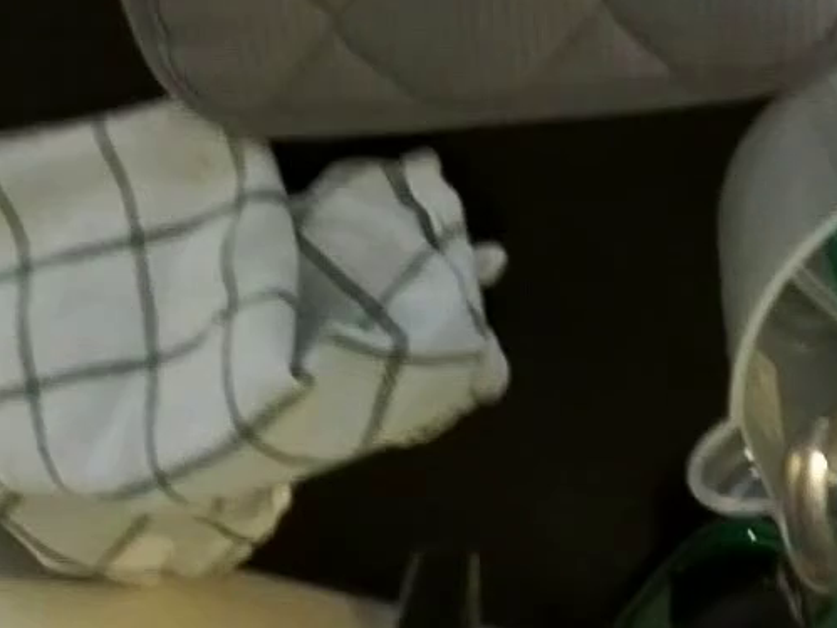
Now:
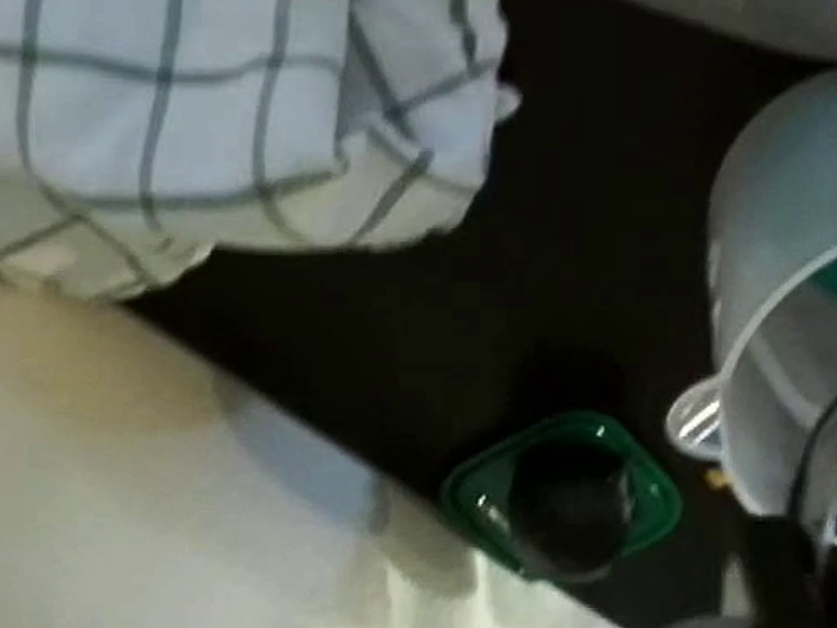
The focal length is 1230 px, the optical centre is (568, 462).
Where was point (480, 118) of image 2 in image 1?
[454, 285]
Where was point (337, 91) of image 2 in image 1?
[292, 315]
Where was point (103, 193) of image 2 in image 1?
[123, 484]
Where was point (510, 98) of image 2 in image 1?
[494, 253]
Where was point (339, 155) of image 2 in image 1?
[299, 373]
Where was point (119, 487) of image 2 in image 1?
out of view
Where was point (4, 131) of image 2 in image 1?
[35, 460]
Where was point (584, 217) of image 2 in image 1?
[626, 334]
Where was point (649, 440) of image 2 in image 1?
hidden
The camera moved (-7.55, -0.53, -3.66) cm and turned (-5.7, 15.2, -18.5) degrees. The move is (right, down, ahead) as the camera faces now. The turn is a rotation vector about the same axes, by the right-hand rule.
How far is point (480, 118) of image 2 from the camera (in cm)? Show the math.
Same point in image 1: (454, 285)
Lens distortion: small
Corrected for the turn = (454, 285) rotated by (5.7, -15.2, 18.5) degrees = (198, 61)
Disparity in x = 198 - 480 = -282 px
Pixels from centre = 198 - 568 = -370 px
Depth = (focal length * move right - pixels from centre * move ahead) / disparity = (1230 * (-7.55) - (-370) * (-3.66)) / (-282) = (-9286.5 - 1354.2) / (-282) = -10640.7 / (-282) = 37.7 cm
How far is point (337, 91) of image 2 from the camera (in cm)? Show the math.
Same point in image 1: (292, 315)
Lens distortion: small
Corrected for the turn = (292, 315) rotated by (5.7, -15.2, 18.5) degrees = (7, 23)
Disparity in x = 7 - 337 = -330 px
Pixels from centre = 7 - 568 = -561 px
Depth = (focal length * move right - pixels from centre * move ahead) / disparity = (1230 * (-7.55) - (-561) * (-3.66)) / (-330) = (-9286.5 - 2053.26) / (-330) = -11339.76 / (-330) = 34.4 cm
